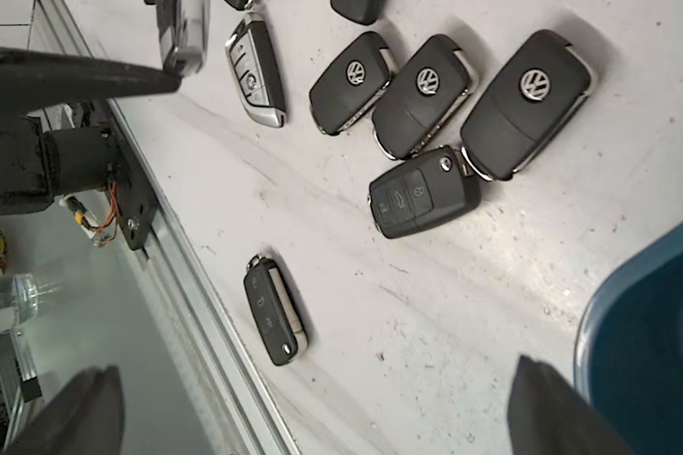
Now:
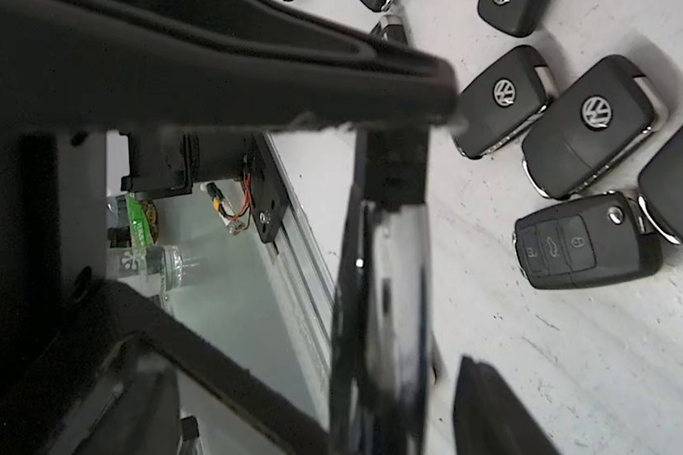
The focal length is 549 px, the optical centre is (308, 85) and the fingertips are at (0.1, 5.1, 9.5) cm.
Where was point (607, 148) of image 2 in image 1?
[437, 110]
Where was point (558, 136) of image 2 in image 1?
[400, 105]
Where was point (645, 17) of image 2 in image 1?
[460, 3]
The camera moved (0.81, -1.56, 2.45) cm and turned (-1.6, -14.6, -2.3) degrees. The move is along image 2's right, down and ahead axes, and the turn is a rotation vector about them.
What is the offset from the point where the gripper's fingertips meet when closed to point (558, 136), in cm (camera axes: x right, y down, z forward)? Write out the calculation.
Same point in image 1: (400, 105)
Lens distortion: small
Corrected for the turn = (400, 105) rotated by (1.6, 14.6, 2.3) degrees = (553, 98)
Parallax in y = 98 − 136 = -38 px
Pixels from centre = 98 − 85 = 13 px
Depth = (focal length × move down − pixels from centre × move ahead) ÷ parallax = (549 × (-1.56) − 13 × 2.45) ÷ (-38) = (-856.44 − 31.85) ÷ (-38) = -888.29 ÷ (-38) = 23.4 cm
Right of the camera = (x − centre x) × depth ÷ focal length = (558 − 308) × 23.4 ÷ 549 = 10.7 cm
Down from the camera = (y − centre y) × depth ÷ focal length = (136 − 85) × 23.4 ÷ 549 = 2.2 cm
Offset = (right, down, depth) − fingertips = (10.7, 2.2, 23.4) − (0.1, 5.1, 9.5) = (10.6, -2.9, 13.9) cm
Is that point where the fingertips would close? no
